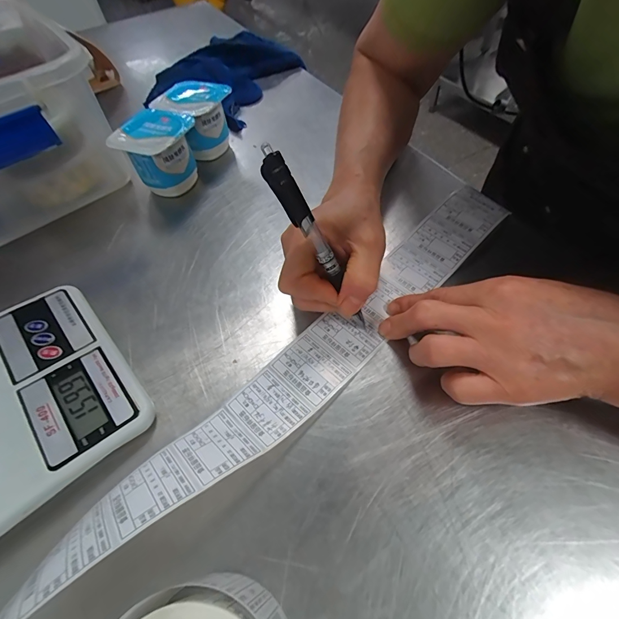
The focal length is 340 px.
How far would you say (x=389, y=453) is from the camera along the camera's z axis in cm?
21.3

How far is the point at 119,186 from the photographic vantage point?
371 millimetres

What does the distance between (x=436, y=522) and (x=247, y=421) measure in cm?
12.7

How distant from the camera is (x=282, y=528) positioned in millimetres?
195

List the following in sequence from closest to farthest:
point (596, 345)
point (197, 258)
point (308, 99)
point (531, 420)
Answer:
point (596, 345), point (531, 420), point (197, 258), point (308, 99)

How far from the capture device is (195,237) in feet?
1.073

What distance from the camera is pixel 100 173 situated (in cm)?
35.3

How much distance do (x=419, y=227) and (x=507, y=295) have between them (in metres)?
0.131

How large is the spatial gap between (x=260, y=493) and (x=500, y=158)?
0.547 metres

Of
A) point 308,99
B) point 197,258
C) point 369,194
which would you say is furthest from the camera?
point 308,99

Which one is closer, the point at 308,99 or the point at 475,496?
the point at 475,496

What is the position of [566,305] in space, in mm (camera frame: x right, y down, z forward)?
(142, -2, 186)

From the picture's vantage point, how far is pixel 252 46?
51.2 cm

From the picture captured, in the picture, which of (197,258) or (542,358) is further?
(197,258)

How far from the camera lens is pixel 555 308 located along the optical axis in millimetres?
186

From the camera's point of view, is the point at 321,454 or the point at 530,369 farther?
the point at 321,454

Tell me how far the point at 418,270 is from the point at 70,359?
0.277 metres

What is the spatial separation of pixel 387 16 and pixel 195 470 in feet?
1.263

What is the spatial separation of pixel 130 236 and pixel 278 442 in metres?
0.262

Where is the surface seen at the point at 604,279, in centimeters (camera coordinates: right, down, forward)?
(36.2, -3.7, 41.4)

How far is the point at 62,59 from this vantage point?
267mm

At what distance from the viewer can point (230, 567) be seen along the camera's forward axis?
0.186 meters

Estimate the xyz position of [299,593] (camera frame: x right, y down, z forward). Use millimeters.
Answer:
(-6, 150, 178)
